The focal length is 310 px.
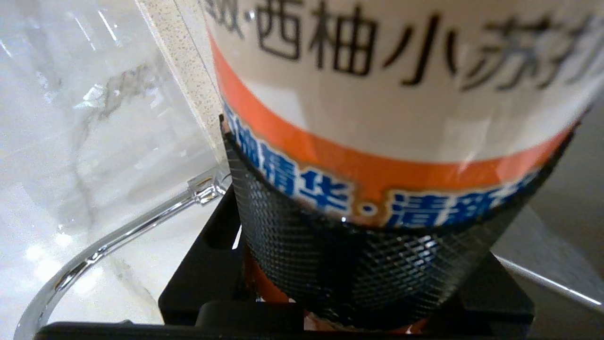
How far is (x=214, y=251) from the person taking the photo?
8.7cm

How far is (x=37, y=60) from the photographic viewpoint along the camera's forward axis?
1.201 feet

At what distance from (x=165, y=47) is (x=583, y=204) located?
58.2 cm

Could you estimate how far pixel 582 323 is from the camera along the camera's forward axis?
1.188 feet

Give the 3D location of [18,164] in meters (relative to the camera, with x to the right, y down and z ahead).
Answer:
(-0.360, -0.012, 0.382)

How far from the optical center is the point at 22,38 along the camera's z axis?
354mm

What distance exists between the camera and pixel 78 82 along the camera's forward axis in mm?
394

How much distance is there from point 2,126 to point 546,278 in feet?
2.40

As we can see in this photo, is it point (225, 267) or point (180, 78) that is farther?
point (180, 78)

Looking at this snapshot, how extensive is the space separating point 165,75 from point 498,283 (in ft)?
1.57

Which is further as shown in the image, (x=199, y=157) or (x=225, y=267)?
(x=199, y=157)

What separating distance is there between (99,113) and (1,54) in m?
0.11

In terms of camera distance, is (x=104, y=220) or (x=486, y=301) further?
(x=104, y=220)

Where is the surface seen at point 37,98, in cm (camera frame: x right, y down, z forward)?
(-33.0, -9.3, 37.5)

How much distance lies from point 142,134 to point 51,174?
12.4cm

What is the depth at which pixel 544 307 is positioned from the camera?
386 millimetres

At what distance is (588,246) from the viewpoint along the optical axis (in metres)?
0.39

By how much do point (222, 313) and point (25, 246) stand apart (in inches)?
20.03

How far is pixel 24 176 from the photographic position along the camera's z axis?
1.275 ft

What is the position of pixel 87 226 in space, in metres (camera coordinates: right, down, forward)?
(-0.313, 0.076, 0.438)

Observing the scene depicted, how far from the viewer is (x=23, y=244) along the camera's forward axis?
415mm
